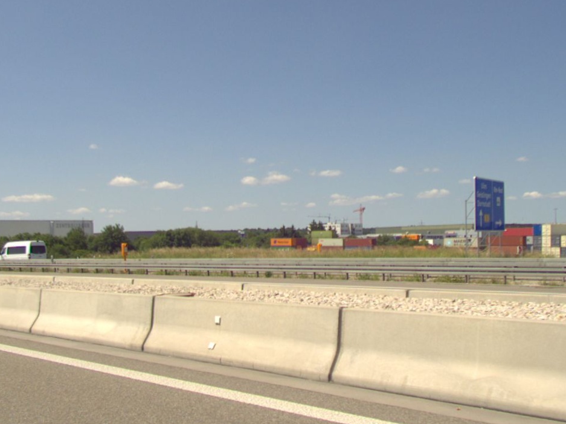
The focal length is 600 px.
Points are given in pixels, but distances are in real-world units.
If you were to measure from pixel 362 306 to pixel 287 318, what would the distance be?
1.03 metres

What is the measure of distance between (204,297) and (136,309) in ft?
3.77

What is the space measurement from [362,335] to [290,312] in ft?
3.58

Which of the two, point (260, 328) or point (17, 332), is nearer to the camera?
point (260, 328)

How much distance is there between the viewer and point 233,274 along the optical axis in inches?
1507

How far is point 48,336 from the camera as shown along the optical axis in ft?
35.4

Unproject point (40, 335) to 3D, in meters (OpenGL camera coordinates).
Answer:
(-4.48, -2.22, -10.93)

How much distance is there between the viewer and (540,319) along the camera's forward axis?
19.2ft

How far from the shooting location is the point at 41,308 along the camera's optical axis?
11.3 m

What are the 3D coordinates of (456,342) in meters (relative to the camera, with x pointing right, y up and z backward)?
(1.73, -1.28, -6.00)

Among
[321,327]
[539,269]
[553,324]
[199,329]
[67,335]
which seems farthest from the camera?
[539,269]

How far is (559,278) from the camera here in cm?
2582

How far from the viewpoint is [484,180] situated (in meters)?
38.8

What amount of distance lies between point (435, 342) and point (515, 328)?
2.72ft

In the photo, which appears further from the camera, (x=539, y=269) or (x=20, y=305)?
(x=539, y=269)

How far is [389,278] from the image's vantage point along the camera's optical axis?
96.8 ft

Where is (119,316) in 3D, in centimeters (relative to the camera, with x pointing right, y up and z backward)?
(-267, -167, -972)

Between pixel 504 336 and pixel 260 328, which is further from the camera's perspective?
pixel 260 328

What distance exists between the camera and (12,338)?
35.9 ft

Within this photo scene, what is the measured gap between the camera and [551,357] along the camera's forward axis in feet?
17.9

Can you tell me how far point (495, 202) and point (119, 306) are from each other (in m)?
34.7

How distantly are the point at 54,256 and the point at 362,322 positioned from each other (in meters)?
55.8

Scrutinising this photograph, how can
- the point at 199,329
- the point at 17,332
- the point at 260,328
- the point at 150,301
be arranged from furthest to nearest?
the point at 17,332
the point at 150,301
the point at 199,329
the point at 260,328
